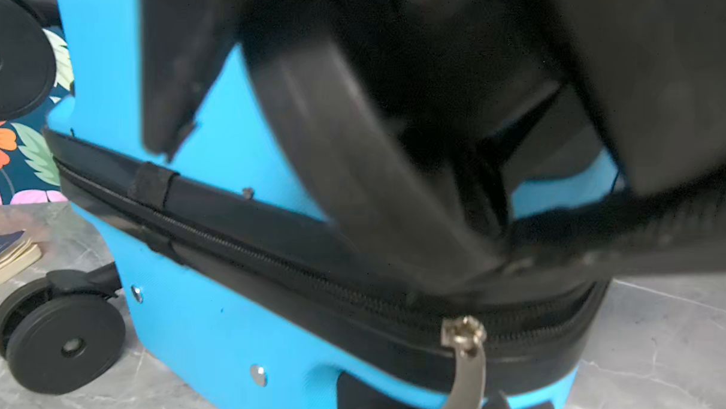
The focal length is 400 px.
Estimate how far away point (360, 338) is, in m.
0.128
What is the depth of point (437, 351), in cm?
11.6
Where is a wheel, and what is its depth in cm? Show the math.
Pixel: (64, 346)
Opposite edges: (38, 306), (92, 379)
Apparent span = √((92 - 38)² + (379 - 306)²) = 91 px
Physical span ≈ 5.6 cm
Depth = focal length × physical span / apparent span = 400 × 5.6 / 91 = 24.6 cm
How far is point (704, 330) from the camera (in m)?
0.320
